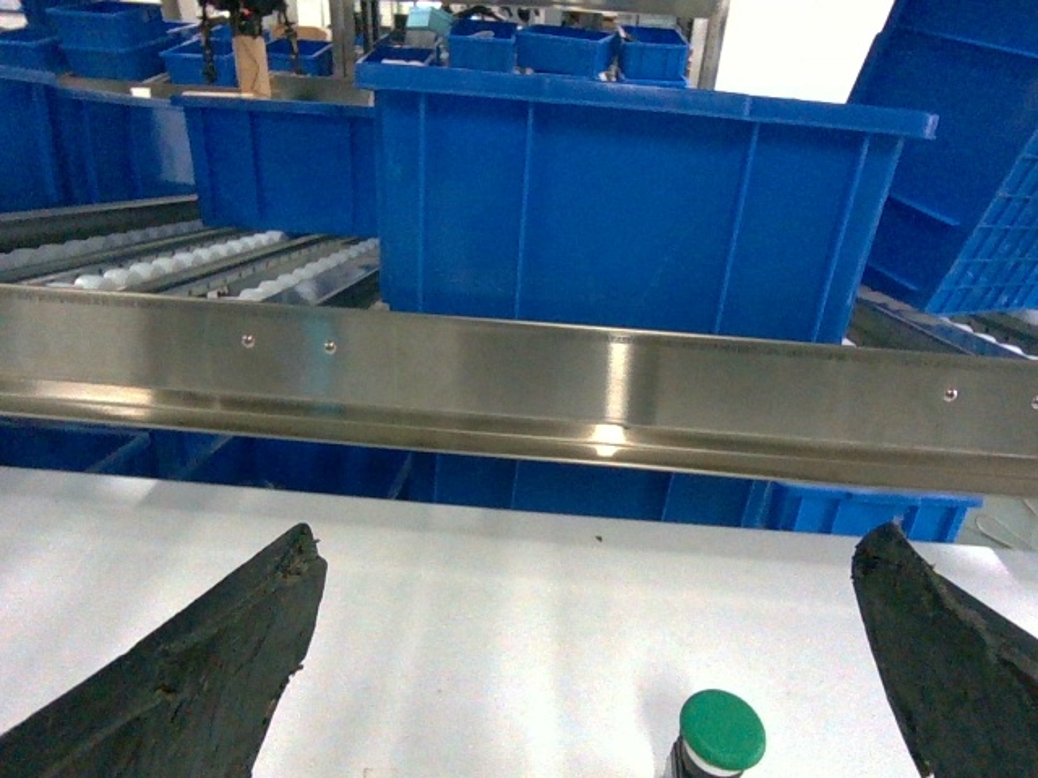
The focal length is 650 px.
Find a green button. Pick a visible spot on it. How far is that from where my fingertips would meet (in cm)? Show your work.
Where the fingertips would meet: pixel (589, 549), depth ≈ 10.1 cm
Green button: pixel (720, 733), depth ≈ 28.6 cm
Ahead = object depth - fingertip depth = 28.6 - 10.1 = 18.5 cm
Right of the fingertips ≈ 7.5 cm
Down from the fingertips ≈ 12.4 cm
Distance = √(ahead² + right² + down²) = √(18.5² + 7.5² + 12.4²) = 23.5 cm
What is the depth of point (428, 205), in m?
0.418
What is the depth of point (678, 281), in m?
0.430
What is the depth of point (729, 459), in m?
0.457
